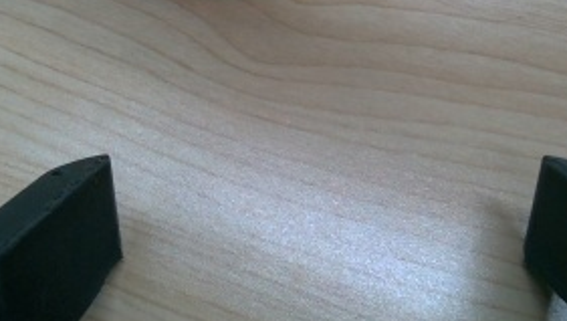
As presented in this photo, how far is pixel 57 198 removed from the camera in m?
0.069

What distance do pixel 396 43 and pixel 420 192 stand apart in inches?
1.80

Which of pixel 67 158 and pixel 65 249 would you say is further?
pixel 67 158

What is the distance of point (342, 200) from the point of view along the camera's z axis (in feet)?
0.344

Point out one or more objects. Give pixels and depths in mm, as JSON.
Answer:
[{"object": "table", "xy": [339, 150], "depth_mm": 110}]

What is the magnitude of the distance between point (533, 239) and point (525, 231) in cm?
1.7

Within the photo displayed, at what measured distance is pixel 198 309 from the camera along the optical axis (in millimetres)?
94

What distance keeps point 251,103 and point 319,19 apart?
3.5cm

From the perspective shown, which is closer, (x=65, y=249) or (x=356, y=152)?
(x=65, y=249)

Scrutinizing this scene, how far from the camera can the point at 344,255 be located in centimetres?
9.9

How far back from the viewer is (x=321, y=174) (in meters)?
0.108

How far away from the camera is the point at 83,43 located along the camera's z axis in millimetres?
125

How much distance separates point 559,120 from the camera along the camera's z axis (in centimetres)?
11.4

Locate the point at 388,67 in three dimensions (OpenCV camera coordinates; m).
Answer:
(0.029, -0.026, 0.121)

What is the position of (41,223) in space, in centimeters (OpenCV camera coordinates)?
(-3.5, 0.9, 6.4)

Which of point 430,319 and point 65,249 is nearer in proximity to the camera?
point 65,249

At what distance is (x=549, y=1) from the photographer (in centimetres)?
13.2

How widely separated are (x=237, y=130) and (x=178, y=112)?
0.65 inches
